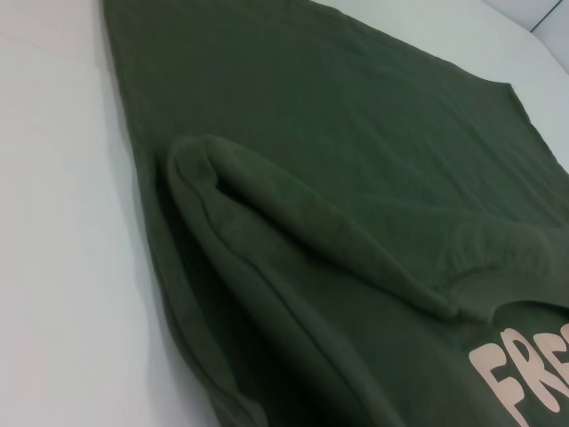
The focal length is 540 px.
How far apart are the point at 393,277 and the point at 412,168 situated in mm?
134

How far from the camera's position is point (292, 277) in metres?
0.254

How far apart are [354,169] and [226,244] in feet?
0.456

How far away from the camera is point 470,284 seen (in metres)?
0.333

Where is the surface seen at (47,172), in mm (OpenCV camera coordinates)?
(-94, -18, 223)

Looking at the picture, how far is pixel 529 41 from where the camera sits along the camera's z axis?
0.943 meters

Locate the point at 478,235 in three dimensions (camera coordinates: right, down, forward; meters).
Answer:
(0.138, 0.013, 0.376)

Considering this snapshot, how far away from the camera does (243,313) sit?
22.6cm

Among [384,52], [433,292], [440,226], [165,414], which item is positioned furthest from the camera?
[384,52]

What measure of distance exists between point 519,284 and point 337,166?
148 mm

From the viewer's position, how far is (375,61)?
0.495 meters

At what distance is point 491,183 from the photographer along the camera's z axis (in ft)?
1.488

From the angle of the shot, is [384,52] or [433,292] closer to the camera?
[433,292]

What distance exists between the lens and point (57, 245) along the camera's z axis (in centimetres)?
20.3

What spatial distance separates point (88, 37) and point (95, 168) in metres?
0.097

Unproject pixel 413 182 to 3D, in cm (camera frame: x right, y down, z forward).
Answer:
(9.5, -2.3, 38.2)

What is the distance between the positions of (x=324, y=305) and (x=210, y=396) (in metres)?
0.078

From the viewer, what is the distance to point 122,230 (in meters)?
0.223

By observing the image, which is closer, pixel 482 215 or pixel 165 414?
pixel 165 414

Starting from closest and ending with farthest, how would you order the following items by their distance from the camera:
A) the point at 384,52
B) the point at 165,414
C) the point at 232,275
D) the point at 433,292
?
1. the point at 165,414
2. the point at 232,275
3. the point at 433,292
4. the point at 384,52

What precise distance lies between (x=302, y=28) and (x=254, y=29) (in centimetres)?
6.3

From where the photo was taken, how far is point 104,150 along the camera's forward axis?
24.7cm

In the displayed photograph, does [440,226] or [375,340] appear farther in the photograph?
[440,226]
